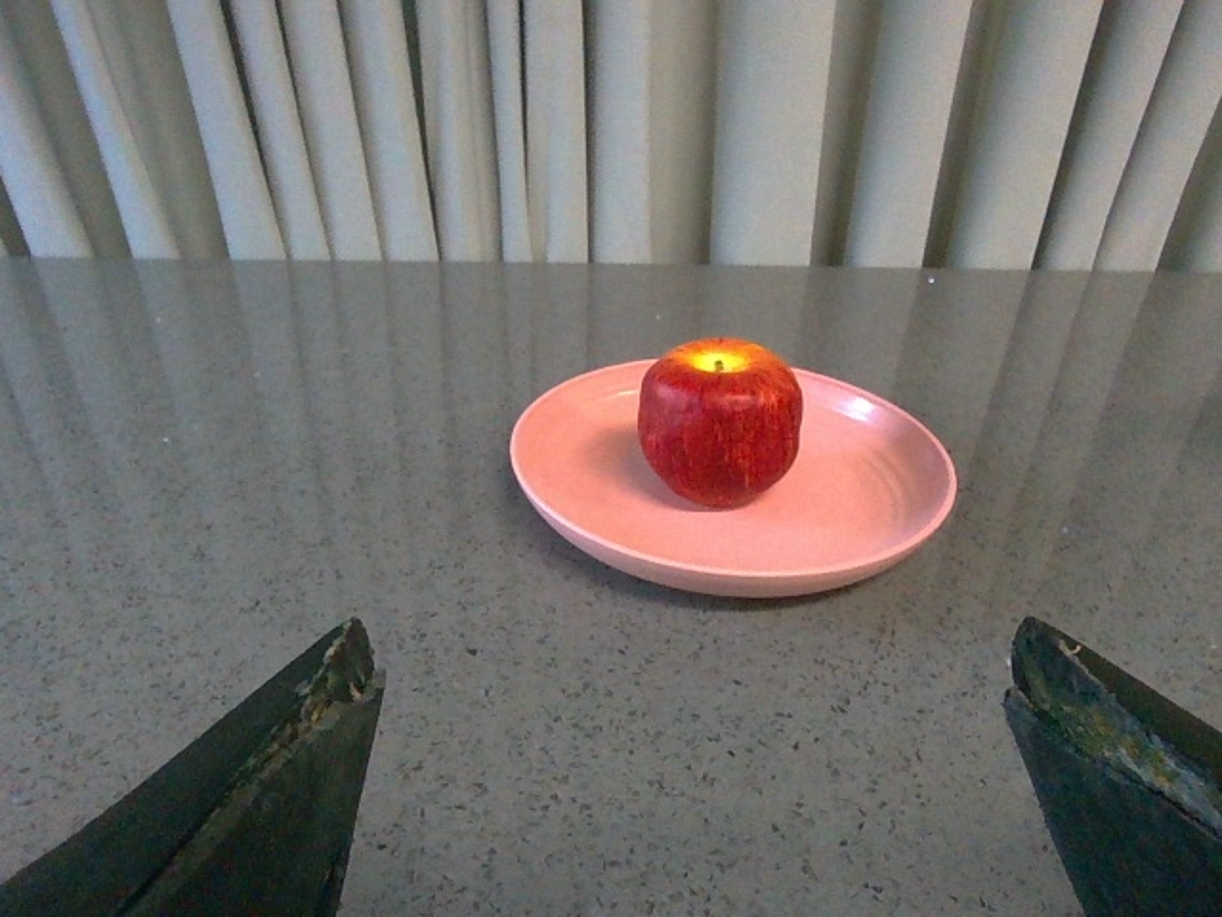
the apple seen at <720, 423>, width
I'd estimate 7 cm.
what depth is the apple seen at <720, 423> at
The camera is 30 cm from the apple seen at <720, 423>.
